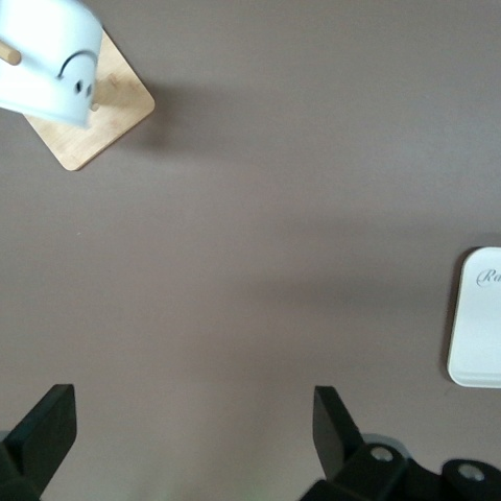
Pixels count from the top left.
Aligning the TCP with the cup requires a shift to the left.
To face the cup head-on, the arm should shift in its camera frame up.
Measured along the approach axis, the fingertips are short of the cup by 5.4 inches.
